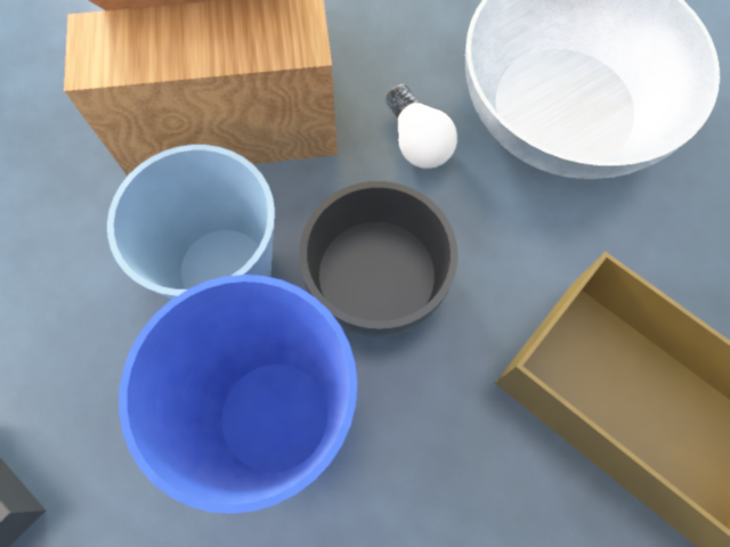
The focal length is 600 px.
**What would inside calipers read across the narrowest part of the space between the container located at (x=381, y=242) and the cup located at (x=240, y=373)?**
21 mm.

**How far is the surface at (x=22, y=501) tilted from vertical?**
0°.

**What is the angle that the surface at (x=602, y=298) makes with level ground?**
89°.

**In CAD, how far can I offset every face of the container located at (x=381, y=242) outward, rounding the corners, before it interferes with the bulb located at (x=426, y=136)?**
29 mm.

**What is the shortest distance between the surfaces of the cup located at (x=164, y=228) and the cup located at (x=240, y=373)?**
11 mm.

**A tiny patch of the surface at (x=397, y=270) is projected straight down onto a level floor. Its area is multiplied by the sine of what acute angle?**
90°.

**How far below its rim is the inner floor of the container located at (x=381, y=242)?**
36 mm.

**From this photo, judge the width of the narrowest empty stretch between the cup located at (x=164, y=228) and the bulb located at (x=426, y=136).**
96 mm.

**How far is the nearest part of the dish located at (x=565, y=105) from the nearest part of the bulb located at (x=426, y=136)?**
15 mm.

